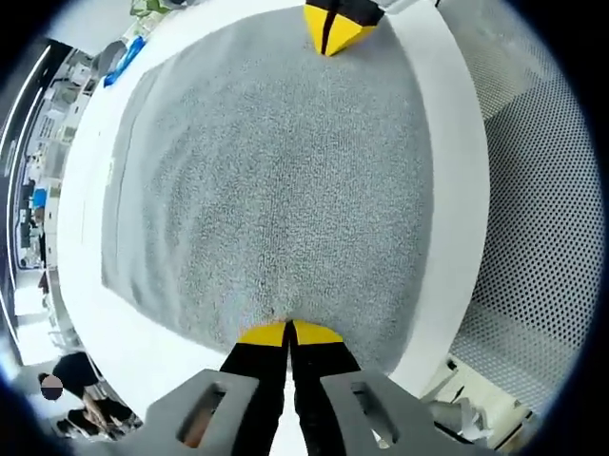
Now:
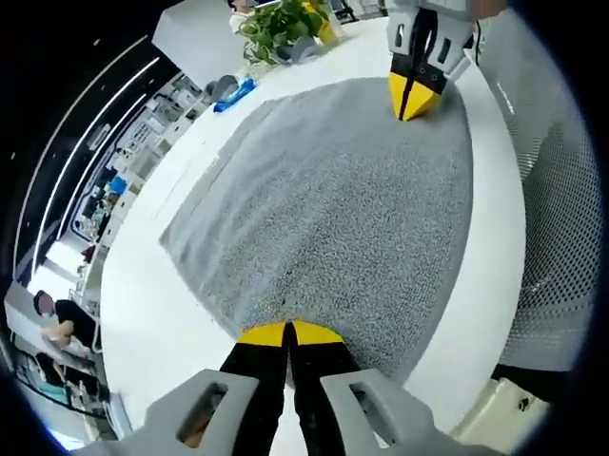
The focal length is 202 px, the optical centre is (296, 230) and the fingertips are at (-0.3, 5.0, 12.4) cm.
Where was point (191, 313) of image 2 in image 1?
[183, 347]
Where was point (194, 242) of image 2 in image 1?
[139, 277]
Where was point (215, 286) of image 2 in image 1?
[190, 317]
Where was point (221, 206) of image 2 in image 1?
[143, 226]
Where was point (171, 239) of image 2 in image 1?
[114, 281]
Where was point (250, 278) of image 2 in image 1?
[223, 298]
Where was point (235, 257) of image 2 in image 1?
[192, 281]
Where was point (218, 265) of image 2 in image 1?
[179, 295]
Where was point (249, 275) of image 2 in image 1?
[219, 294]
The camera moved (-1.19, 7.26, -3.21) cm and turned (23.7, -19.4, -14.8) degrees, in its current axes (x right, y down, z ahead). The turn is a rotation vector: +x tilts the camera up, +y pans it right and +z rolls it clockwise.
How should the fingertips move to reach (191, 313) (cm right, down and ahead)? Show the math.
Same point in image 1: (183, 347)
Lens distortion: too large to triangulate
Depth ≈ 17.4 cm
Right of the camera ≈ -10.8 cm
Down from the camera ≈ 8.4 cm
From the fingertips = (right, down, depth) − fingertips = (-10.8, 8.4, 17.4) − (-0.3, 5.0, 12.4) = (-10.5, 3.4, 5.0) cm
Between the fingers? no
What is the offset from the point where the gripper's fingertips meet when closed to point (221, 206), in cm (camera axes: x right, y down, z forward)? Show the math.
Same point in image 1: (143, 226)
Lens distortion: too large to triangulate
Depth ≈ 23.0 cm
Right of the camera ≈ -9.1 cm
Down from the camera ≈ -2.9 cm
From the fingertips = (right, down, depth) − fingertips = (-9.1, -2.9, 23.0) − (-0.3, 5.0, 12.4) = (-8.8, -7.9, 10.6) cm
Between the fingers? no
